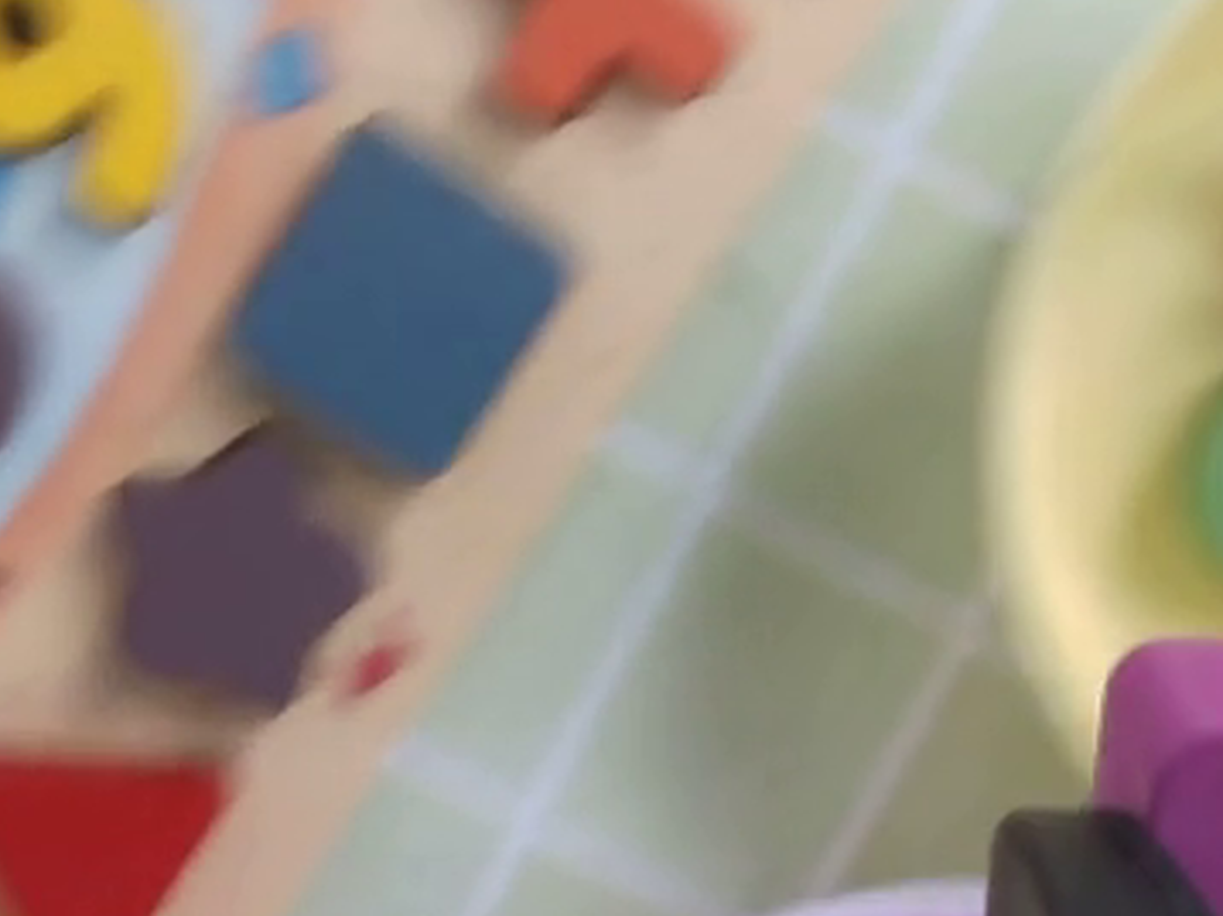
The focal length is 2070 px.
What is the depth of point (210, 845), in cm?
26.3
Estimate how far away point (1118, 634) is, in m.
0.26
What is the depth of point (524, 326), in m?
0.26
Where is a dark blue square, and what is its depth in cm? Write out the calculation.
Position in the image: (394, 295)
Opposite edges: (309, 426), (475, 188)
Size in pixels = √((475 - 309)² + (426 - 188)²) = 290 px
Actual size ≈ 3.6 cm
Depth = focal length · actual size / size in pixels = 2070 · 3.6 / 290 = 25.7 cm
